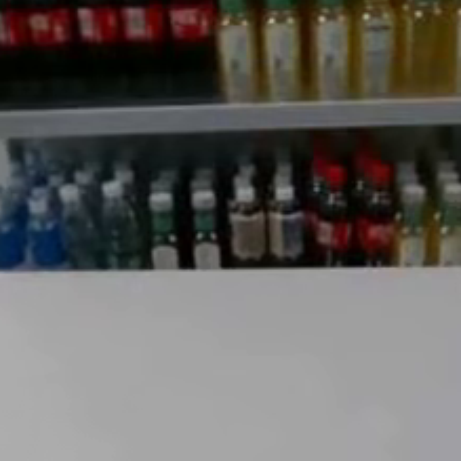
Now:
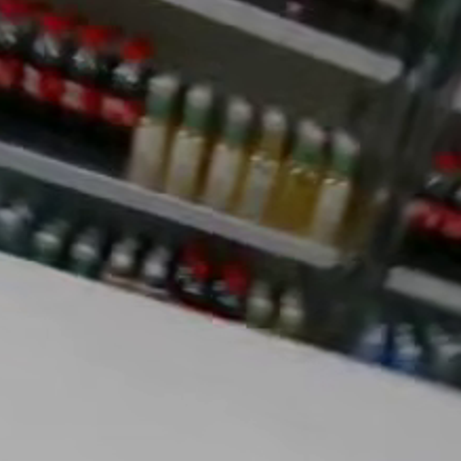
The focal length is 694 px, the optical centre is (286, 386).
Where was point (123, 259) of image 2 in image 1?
[246, 193]
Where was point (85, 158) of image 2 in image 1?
[172, 93]
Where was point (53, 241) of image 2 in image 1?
[167, 199]
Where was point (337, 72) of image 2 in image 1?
out of view
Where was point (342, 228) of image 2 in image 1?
out of view
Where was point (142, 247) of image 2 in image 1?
[258, 172]
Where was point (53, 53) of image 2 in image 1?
out of view
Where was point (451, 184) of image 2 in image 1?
out of view
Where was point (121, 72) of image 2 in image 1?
out of view
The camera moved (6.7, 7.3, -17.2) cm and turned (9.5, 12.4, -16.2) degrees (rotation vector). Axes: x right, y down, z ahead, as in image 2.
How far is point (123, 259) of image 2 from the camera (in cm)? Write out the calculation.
In image 1: (246, 193)
Lens distortion: small
With the camera's turn undone = (246, 193) rotated by (-9.5, -12.4, 16.2) degrees = (137, 283)
Shift in y = 283 − 259 = 24 px
Pixels from centre = 283 − 386 = -103 px
Depth = (focal length × move down − pixels from centre × move ahead) ÷ shift = (694 × 7.3 − (-103) × (-17.2)) ÷ 24 = (5066.2 − 1771.6) ÷ 24 = 3294.6 ÷ 24 = 137.3 cm
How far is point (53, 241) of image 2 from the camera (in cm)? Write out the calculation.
In image 1: (167, 199)
Lens distortion: small
With the camera's turn undone = (167, 199) rotated by (-9.5, -12.4, 16.2) degrees = (56, 263)
Shift in y = 263 − 241 = 22 px
Pixels from centre = 263 − 386 = -123 px
Depth = (focal length × move down − pixels from centre × move ahead) ÷ shift = (694 × 7.3 − (-123) × (-17.2)) ÷ 22 = (5066.2 − 2115.6) ÷ 22 = 2950.6 ÷ 22 = 134.1 cm
